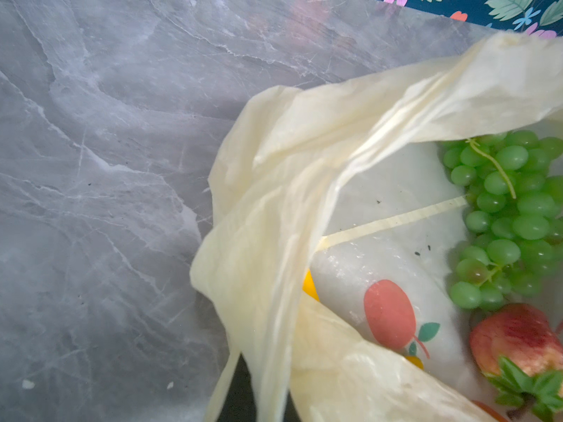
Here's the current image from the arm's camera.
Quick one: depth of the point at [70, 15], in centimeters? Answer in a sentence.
The depth of the point at [70, 15] is 19.2 cm.
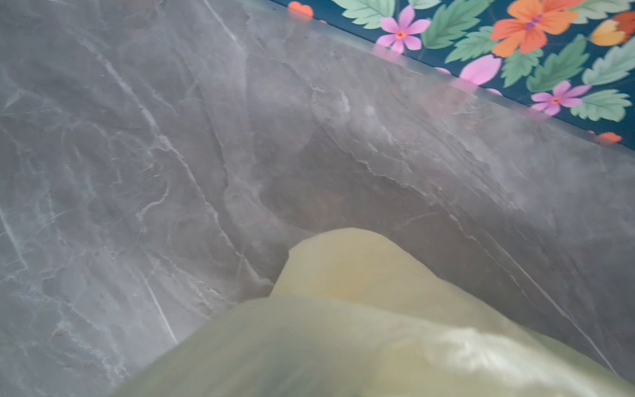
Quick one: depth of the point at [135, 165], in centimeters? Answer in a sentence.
The depth of the point at [135, 165] is 21.7 cm.
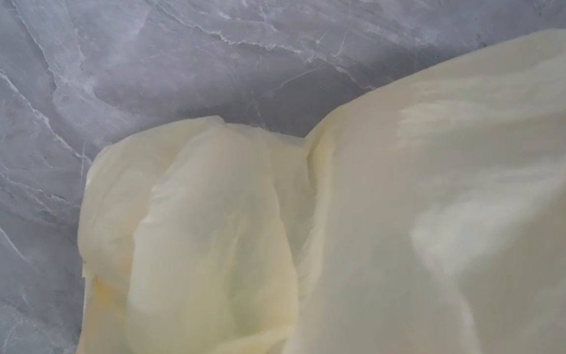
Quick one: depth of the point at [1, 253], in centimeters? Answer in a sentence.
The depth of the point at [1, 253] is 18.3 cm.
